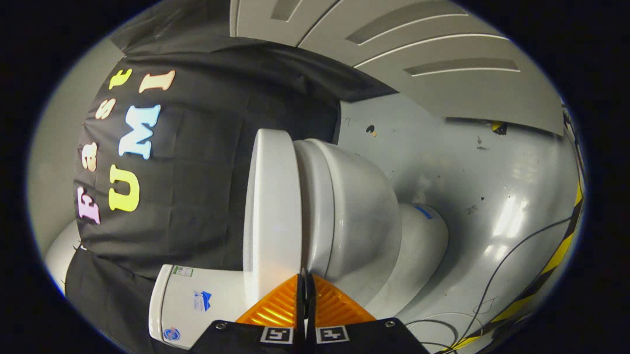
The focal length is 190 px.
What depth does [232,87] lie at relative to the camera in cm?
88.8

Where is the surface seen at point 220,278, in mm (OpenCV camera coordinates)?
(-248, 297, 387)

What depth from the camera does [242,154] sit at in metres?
0.961

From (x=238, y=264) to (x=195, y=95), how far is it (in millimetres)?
1203

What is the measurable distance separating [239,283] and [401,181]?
589mm

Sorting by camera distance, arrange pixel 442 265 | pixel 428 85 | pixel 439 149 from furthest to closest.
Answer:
pixel 439 149, pixel 442 265, pixel 428 85

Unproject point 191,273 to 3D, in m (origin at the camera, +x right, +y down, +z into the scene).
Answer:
(-0.336, 0.287, 0.372)

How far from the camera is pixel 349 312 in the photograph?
76 millimetres

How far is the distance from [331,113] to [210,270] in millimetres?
1065

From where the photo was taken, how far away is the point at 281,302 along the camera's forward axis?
8.7 centimetres

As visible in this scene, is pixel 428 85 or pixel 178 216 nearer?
pixel 428 85

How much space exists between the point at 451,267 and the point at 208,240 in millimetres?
1172

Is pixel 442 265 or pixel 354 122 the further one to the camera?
pixel 354 122

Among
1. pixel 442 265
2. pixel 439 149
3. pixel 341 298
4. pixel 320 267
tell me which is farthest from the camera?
pixel 439 149

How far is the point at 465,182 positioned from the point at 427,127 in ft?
0.769

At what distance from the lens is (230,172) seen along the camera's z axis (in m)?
0.955

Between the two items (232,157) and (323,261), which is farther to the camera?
(232,157)

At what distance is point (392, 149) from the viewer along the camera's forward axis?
635 mm

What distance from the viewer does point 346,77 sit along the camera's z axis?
85.1 cm

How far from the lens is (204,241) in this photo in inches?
37.19

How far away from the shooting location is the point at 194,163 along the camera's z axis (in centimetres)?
88.7

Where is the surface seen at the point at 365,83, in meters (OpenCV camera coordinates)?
(0.255, -0.547, 0.837)

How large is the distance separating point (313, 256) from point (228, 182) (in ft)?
3.141
